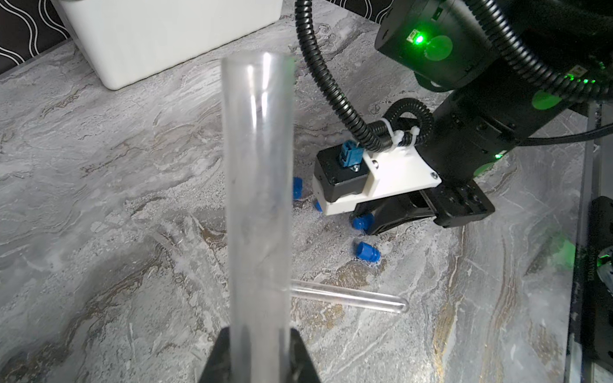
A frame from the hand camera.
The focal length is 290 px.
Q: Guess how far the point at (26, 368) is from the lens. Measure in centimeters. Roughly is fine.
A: about 21 centimeters
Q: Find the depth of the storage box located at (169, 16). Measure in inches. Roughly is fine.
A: about 13 inches
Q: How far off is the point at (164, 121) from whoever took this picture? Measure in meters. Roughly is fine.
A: about 0.36 meters
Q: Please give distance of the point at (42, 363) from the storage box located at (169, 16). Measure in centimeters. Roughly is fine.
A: about 36 centimeters
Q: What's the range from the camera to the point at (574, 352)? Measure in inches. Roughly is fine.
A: about 13 inches
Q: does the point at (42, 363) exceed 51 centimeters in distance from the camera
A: no
